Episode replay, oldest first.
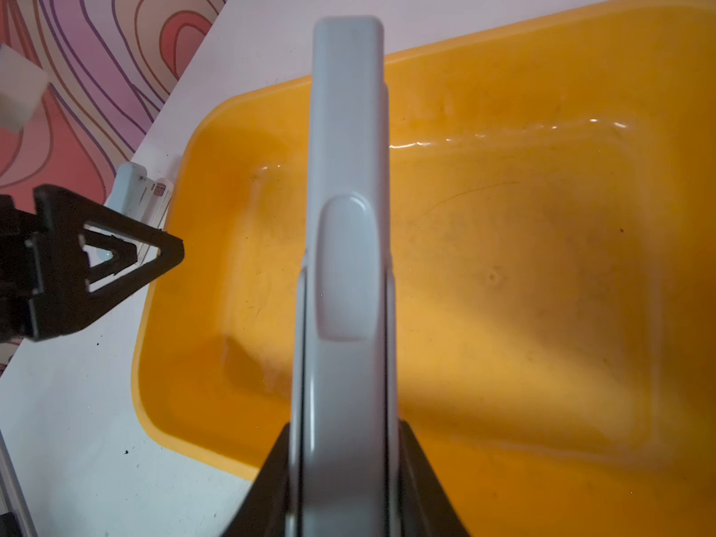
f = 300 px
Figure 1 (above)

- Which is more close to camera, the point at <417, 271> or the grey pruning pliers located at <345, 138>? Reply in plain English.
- The grey pruning pliers located at <345, 138> is the nearer one.
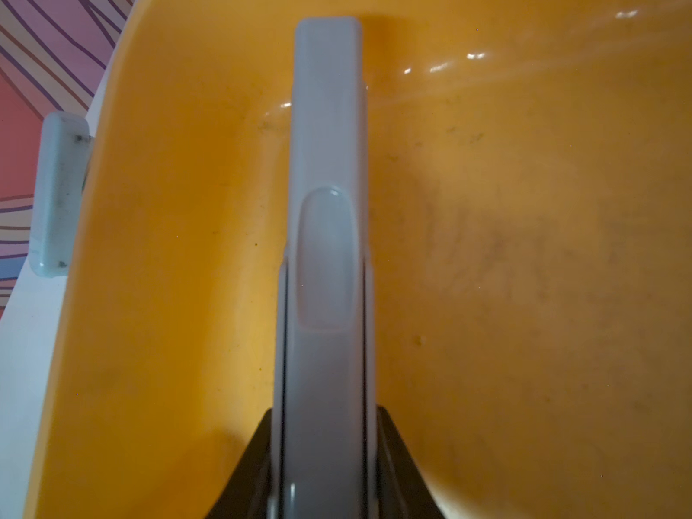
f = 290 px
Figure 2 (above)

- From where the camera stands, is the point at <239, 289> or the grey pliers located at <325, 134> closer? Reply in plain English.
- Looks like the grey pliers located at <325, 134>.
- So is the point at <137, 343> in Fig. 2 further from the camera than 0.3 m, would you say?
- no
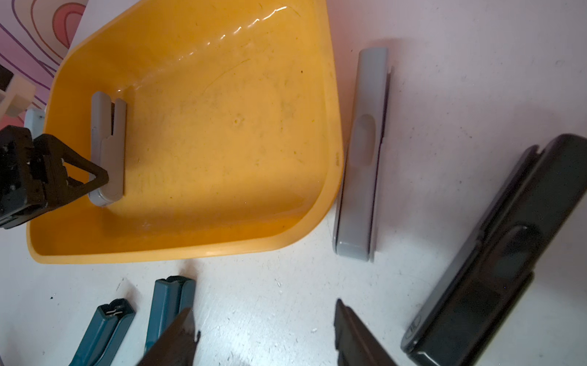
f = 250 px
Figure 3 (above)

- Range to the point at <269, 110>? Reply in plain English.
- Depth: 0.248 m.
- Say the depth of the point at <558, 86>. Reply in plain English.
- Maybe 0.175 m.
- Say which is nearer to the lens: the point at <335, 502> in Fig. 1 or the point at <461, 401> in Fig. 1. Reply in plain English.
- That's the point at <335, 502> in Fig. 1.
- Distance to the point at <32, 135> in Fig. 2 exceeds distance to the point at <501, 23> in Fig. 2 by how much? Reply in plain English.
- Approximately 0.168 m.
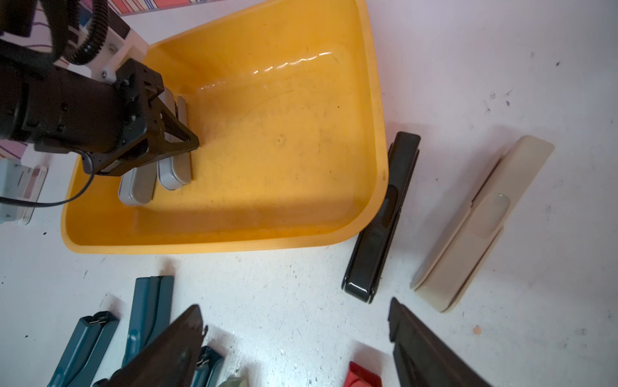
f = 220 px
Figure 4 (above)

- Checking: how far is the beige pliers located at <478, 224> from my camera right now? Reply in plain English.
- The depth is 0.165 m.
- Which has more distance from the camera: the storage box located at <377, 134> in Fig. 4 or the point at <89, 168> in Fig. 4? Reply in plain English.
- It would be the point at <89, 168> in Fig. 4.
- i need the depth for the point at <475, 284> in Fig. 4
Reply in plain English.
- Roughly 0.182 m from the viewpoint.
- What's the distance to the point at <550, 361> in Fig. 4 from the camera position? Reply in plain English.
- The camera is 0.158 m from the point at <550, 361> in Fig. 4.
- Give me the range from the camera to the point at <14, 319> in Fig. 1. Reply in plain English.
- 0.139 m from the camera.
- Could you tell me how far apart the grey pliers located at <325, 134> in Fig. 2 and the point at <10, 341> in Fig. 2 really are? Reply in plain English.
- Somewhere around 0.380 m.
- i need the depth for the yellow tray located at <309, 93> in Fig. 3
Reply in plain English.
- Roughly 0.236 m from the viewpoint.
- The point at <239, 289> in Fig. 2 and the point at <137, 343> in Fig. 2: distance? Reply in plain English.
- Just about 0.051 m.
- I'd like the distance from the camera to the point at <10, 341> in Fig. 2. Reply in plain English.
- Estimated at 0.266 m.
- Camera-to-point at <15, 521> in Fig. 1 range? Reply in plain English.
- It's about 0.311 m away.
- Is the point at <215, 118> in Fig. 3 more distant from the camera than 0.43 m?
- no
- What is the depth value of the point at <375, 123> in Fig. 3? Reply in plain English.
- About 0.178 m.
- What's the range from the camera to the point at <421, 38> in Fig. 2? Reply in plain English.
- The point at <421, 38> in Fig. 2 sits about 0.120 m away.
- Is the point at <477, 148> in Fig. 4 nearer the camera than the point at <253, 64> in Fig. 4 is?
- yes
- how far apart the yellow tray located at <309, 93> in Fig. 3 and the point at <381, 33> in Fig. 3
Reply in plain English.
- Looks like 0.077 m.
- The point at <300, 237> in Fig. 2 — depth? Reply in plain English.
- It's about 0.091 m away.
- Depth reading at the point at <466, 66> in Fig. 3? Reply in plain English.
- Depth: 0.195 m.
